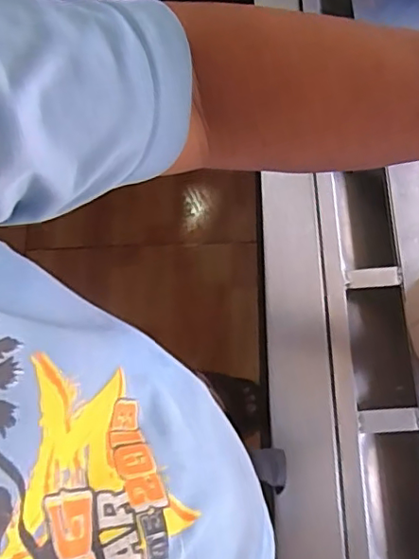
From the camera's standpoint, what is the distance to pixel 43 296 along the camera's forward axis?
299 millimetres

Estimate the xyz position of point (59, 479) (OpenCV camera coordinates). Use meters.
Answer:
(-0.066, 0.086, 0.280)

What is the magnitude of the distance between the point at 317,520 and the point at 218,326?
2.129 feet

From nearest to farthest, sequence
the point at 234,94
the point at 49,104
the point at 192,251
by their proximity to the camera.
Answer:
the point at 49,104 < the point at 234,94 < the point at 192,251

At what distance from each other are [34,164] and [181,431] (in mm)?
210

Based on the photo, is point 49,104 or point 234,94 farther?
point 234,94

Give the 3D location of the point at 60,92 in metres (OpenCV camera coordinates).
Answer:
(-0.059, -0.076, 0.214)

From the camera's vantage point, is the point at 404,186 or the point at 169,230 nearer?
the point at 404,186

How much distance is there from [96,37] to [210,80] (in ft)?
0.190

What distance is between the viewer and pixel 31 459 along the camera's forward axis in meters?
0.241

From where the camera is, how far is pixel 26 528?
0.259 meters

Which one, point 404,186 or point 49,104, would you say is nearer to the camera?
point 49,104

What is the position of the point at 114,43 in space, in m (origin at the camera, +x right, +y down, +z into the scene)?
(-0.042, -0.104, 0.229)

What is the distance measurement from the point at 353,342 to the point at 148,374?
0.441 m

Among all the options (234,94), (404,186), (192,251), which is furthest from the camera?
(192,251)

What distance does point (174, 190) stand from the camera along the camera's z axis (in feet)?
4.797

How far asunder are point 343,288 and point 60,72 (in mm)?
577

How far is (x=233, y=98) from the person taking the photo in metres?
0.256

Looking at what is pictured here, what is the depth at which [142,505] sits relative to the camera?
0.311m

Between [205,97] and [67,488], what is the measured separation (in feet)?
0.637

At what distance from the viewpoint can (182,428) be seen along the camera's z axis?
370 millimetres

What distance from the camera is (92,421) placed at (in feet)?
1.013

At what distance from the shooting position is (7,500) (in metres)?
0.226
